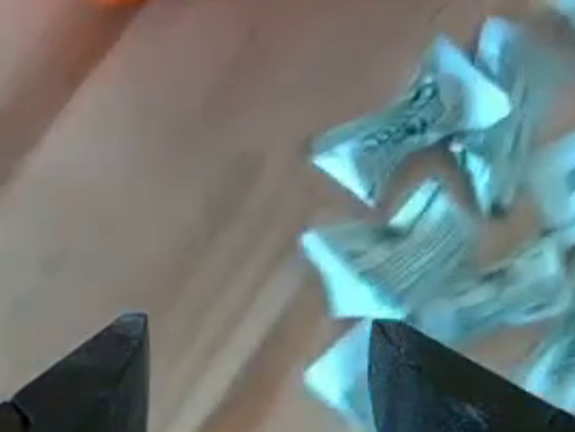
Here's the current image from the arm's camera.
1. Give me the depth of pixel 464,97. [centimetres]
It's roughly 22.6 centimetres from the lens.
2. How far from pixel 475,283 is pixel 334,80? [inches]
roughly 3.1 inches
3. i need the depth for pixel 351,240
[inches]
The depth is 8.2 inches.
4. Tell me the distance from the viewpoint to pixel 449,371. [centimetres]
It's roughly 8.9 centimetres from the lens.
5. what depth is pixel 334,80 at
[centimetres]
I'd say 21.9 centimetres.
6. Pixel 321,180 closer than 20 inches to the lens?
Yes
